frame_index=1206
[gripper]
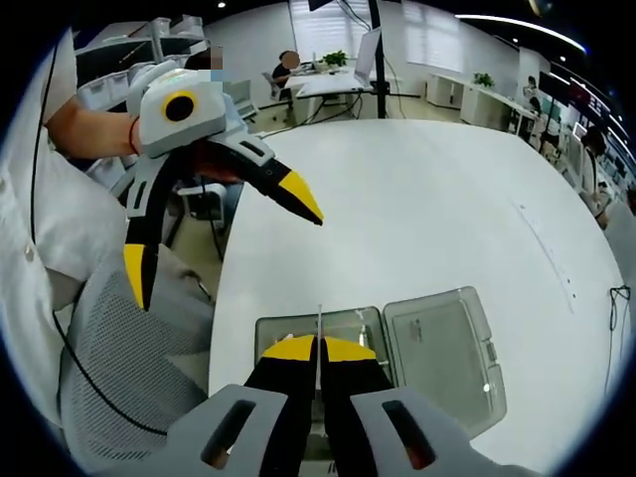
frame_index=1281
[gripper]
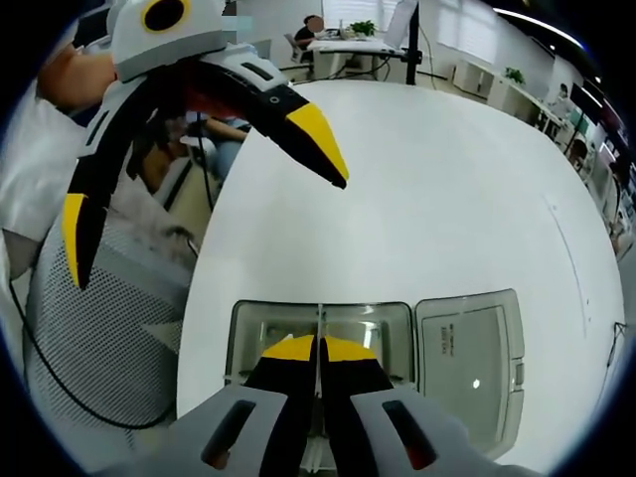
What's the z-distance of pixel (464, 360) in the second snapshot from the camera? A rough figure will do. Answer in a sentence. Pixel (464, 360) in the second snapshot lies at roughly 11 cm from the camera.
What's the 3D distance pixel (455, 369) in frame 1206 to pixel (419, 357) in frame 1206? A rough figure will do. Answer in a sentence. The real-world distance between pixel (455, 369) in frame 1206 and pixel (419, 357) in frame 1206 is approximately 4 cm.
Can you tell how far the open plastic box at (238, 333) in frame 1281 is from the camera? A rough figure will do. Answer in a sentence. The distance from the camera to the open plastic box at (238, 333) in frame 1281 is 12 cm.
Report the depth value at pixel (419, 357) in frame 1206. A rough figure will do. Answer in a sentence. The distance between the lens and pixel (419, 357) in frame 1206 is 16 cm.
